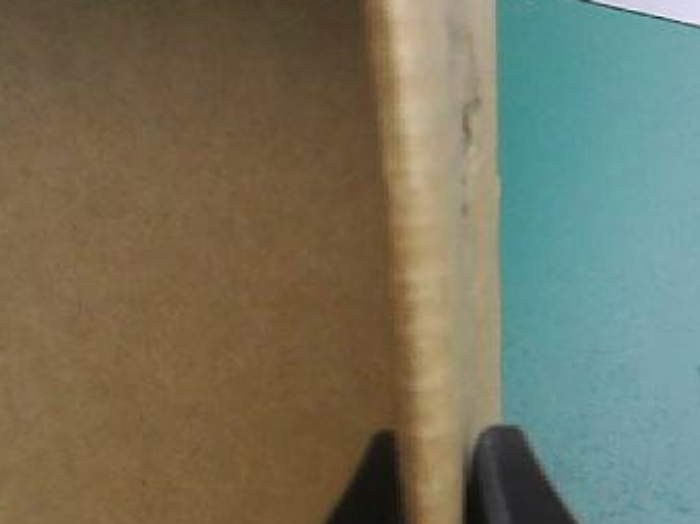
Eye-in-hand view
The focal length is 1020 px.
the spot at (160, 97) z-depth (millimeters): 186
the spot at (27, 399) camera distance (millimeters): 203
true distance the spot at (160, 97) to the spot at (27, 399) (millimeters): 64
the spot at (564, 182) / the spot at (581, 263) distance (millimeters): 53
